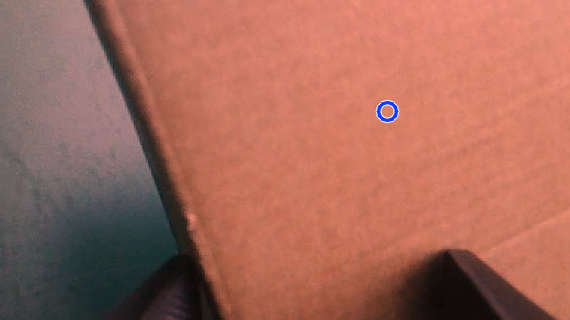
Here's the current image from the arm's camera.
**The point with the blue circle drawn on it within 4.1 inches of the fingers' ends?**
Yes.

